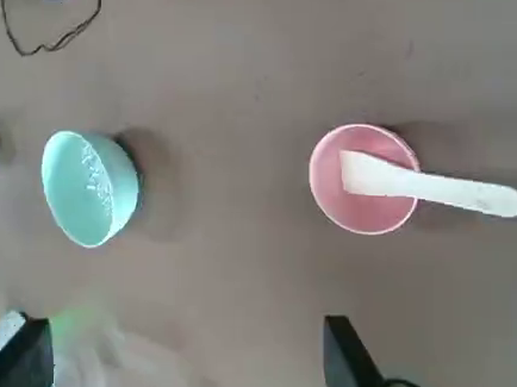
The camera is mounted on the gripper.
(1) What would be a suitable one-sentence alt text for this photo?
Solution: Two small pastel containers sit on a dull brownish-grey surface, one with a pale flat utensil resting in it.
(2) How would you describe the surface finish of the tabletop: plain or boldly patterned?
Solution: Mostly plain
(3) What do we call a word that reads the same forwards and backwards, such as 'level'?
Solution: A palindrome
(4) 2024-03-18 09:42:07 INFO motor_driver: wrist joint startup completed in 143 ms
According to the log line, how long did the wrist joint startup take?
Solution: The wrist joint startup took 143 ms.
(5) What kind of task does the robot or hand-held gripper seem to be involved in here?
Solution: Moving small tableware around
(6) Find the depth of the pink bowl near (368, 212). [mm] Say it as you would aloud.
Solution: five hundred fourteen millimetres
